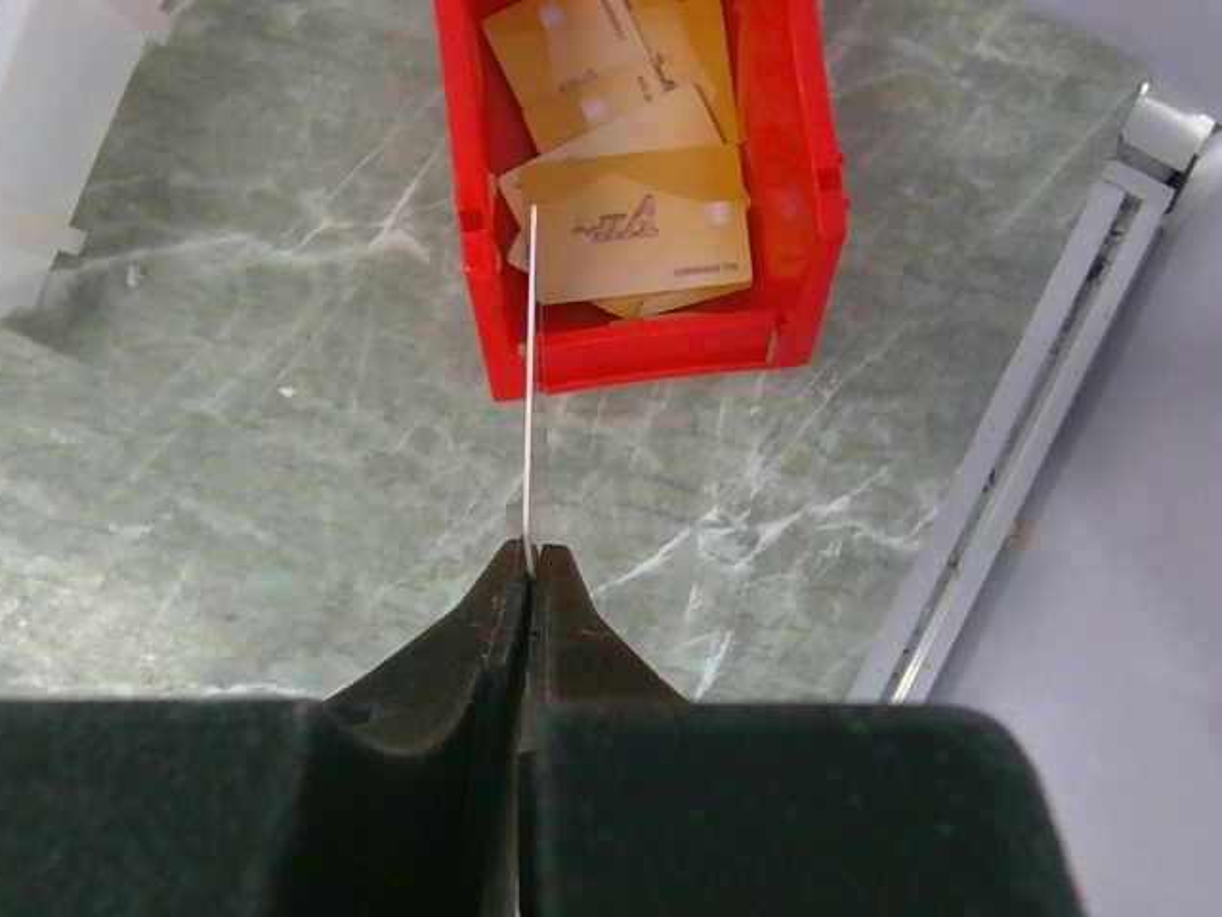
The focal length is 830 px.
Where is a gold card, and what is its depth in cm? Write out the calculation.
Position in the image: (644, 211)
Edges: (542, 234), (745, 212)
Apparent size = sqrt((745 - 542)^2 + (234 - 212)^2) = 204 px
Actual size ≈ 8.0 cm
Distance from the camera = focal length * actual size / apparent size = 830 * 8.0 / 204 = 32.5 cm
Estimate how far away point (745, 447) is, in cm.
34.2
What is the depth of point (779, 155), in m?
0.29
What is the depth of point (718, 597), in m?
0.34
